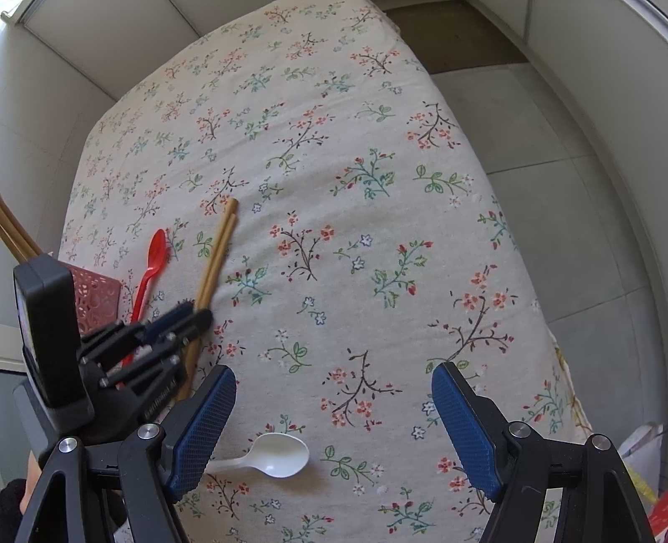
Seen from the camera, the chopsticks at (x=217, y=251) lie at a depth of 24.9cm.
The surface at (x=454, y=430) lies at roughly 7.4cm from the camera.
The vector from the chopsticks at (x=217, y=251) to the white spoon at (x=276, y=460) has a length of 17.2cm.
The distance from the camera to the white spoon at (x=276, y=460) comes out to 19.3cm.
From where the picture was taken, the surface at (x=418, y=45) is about 62.6cm away.
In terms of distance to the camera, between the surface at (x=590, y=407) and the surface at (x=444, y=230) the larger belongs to the surface at (x=590, y=407).
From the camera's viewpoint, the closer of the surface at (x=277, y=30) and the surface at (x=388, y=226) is the surface at (x=388, y=226).
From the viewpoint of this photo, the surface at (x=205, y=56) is 34.7cm away.
